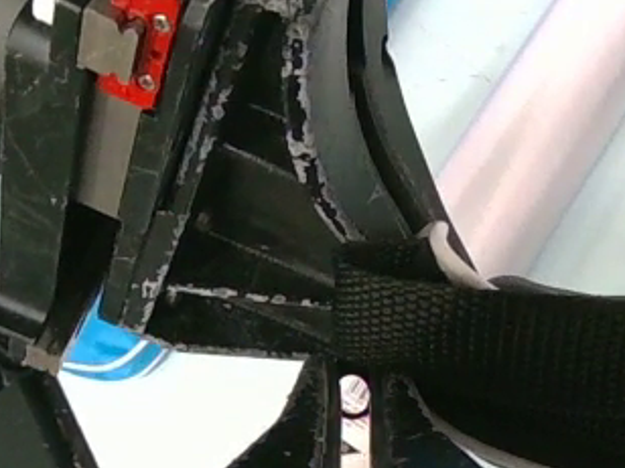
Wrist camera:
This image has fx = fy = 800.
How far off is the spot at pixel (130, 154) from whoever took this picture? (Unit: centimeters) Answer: Around 12.3 centimeters
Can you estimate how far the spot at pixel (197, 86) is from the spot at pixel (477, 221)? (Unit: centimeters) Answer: Around 27.3 centimeters
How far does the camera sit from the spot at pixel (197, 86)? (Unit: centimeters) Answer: Around 12.0 centimeters
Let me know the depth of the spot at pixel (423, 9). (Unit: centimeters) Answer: Around 51.2 centimeters
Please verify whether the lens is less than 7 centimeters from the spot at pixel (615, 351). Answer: Nope
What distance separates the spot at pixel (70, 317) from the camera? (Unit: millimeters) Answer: Around 157 millimeters
